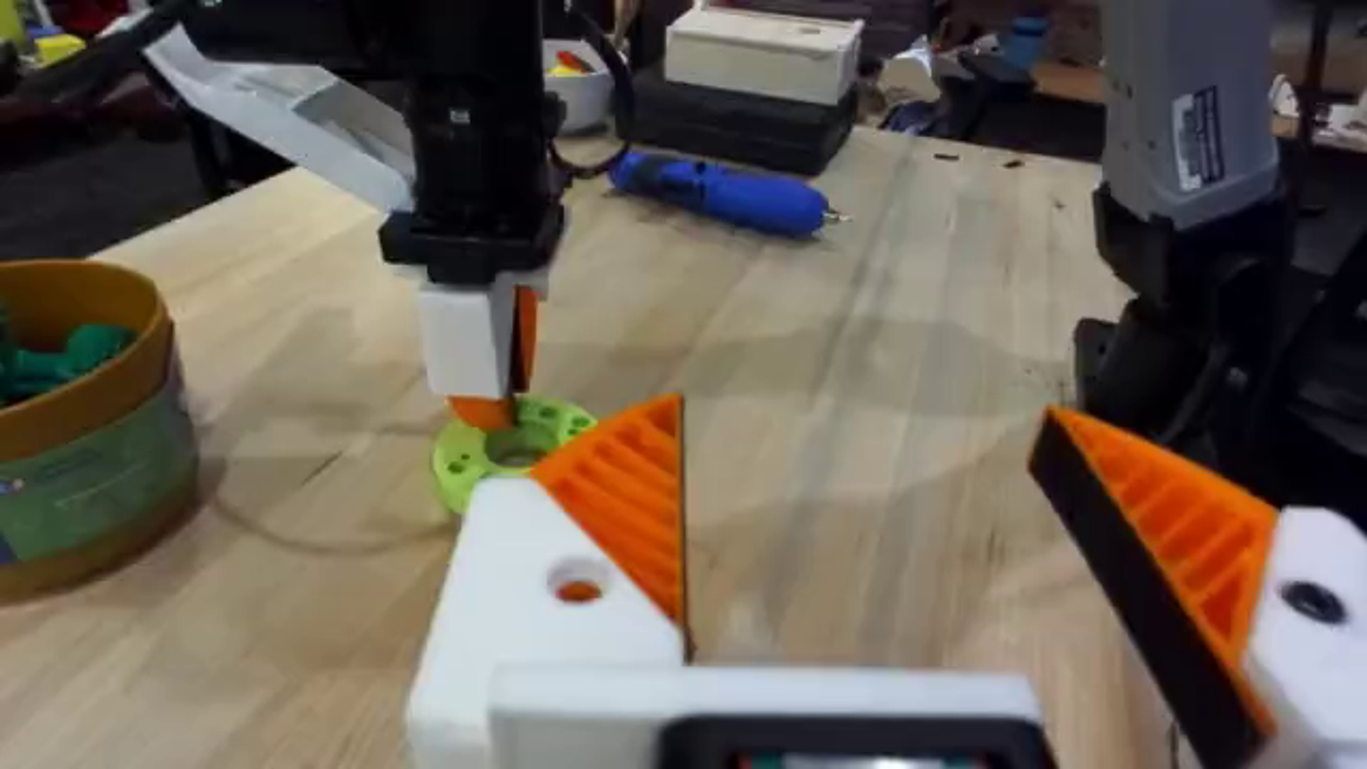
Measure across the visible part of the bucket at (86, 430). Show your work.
True size ≈ 14.8 cm
Opposite edges: (100, 263), (100, 573)
Apparent size = 573 − 263 = 310 px
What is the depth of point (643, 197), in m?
0.726
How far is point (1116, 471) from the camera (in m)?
0.174
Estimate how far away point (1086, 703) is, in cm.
32.1
